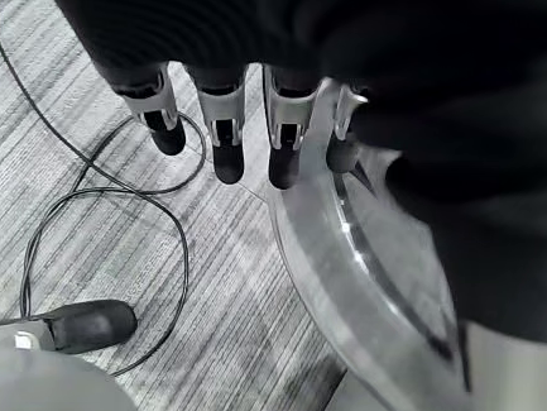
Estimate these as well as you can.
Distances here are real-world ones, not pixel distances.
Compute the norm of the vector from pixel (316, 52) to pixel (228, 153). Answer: 4.5 inches
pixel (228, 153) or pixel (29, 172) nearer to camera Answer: pixel (228, 153)
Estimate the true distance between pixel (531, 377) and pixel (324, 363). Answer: 21.8 inches
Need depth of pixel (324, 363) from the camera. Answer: 22.7 inches
